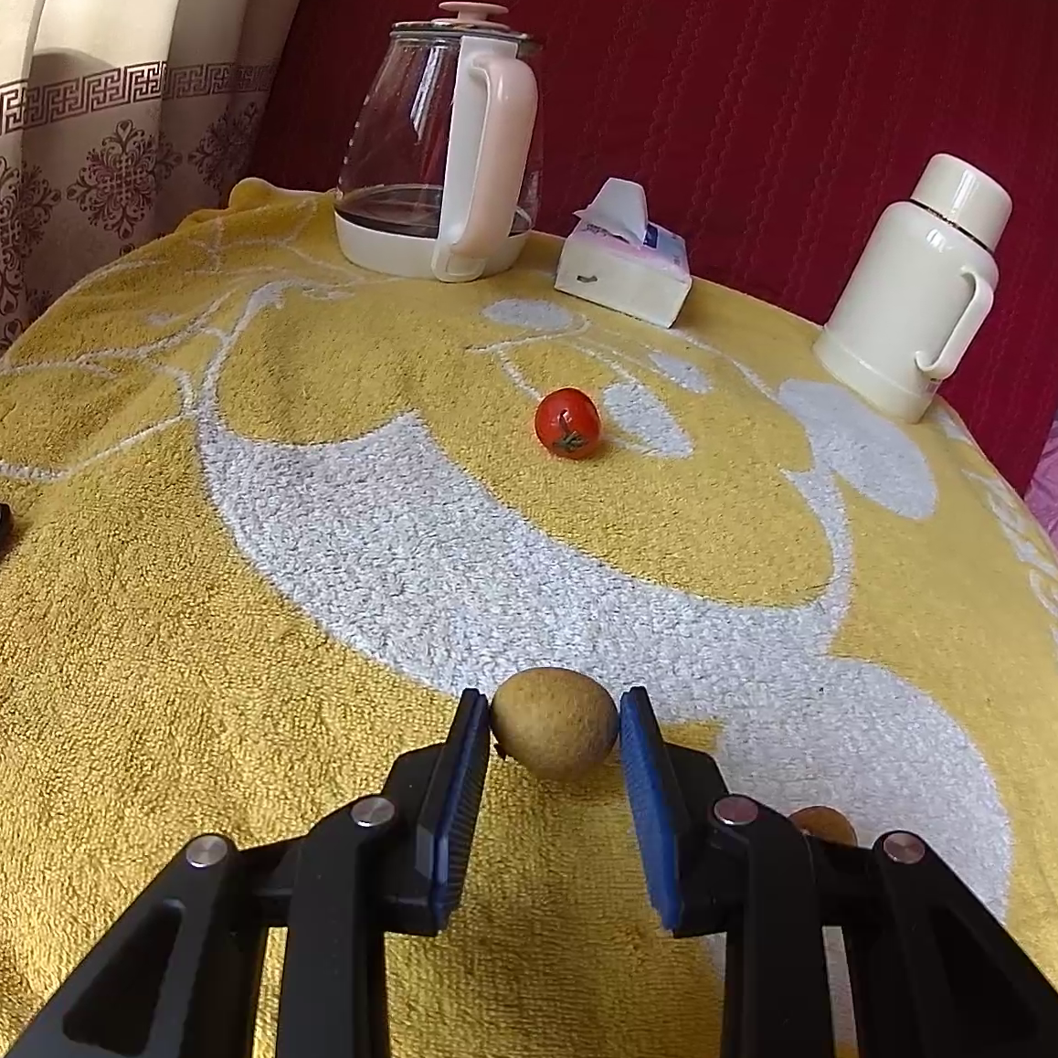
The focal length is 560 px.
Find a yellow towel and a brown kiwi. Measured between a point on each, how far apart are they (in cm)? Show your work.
Yellow towel: pixel (101, 689), depth ≈ 11.2 cm
Brown kiwi: pixel (554, 724), depth ≈ 11.6 cm
Gap in the image plane ≈ 12.2 cm
Depth gap = 11.6 - 11.2 = 0.4 cm
Distance = √(gap in the image plane² + depth gap²) = √(12.2² + 0.4²) = 12.2 cm
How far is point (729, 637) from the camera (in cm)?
18.9
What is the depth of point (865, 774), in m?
0.160
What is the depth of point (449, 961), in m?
0.097
